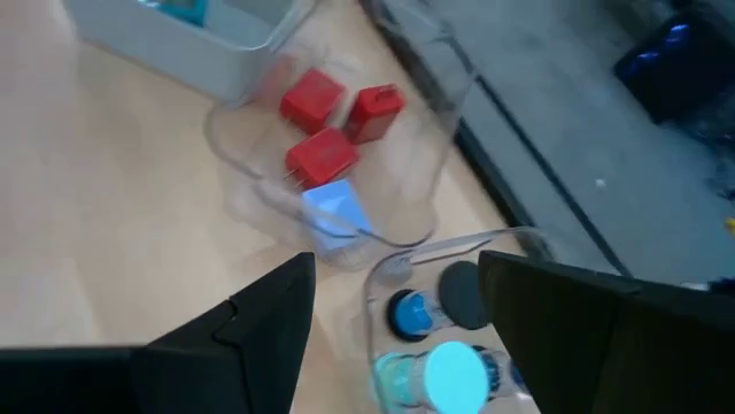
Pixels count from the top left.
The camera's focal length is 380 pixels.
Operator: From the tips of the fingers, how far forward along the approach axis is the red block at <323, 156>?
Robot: Around 24.2 cm to go.
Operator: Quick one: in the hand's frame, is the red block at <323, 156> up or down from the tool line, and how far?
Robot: Go 2.3 cm down.
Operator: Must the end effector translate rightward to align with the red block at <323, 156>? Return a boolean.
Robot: False
